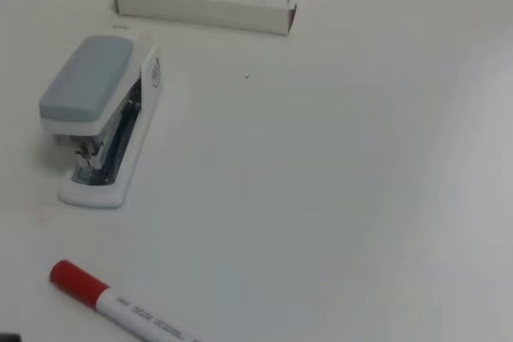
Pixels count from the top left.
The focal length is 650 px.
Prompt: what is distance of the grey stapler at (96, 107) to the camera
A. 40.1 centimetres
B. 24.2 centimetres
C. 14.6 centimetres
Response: A

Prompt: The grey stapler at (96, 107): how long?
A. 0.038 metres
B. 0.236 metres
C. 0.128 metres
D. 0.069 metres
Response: C

